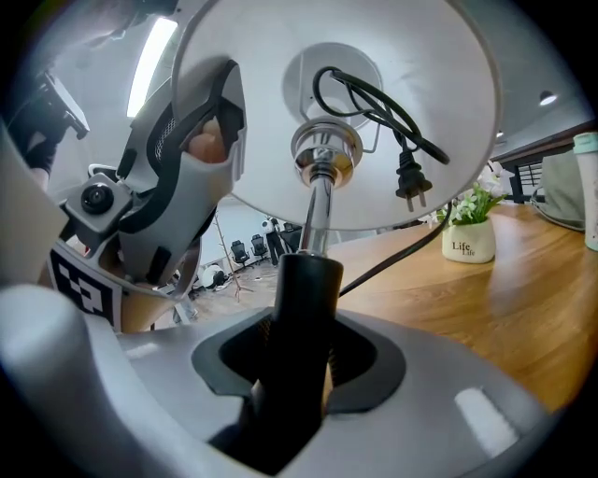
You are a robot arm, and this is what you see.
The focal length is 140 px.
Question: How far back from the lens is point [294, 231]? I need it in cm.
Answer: Roughly 215.2 cm.

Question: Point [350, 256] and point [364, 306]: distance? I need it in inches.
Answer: Roughly 12.3 in.

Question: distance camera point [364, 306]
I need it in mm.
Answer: Roughly 217 mm.

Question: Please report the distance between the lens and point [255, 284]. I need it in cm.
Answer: Roughly 290.1 cm.

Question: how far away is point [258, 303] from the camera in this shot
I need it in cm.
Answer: Roughly 198.5 cm.

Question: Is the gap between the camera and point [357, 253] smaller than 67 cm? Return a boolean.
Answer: True

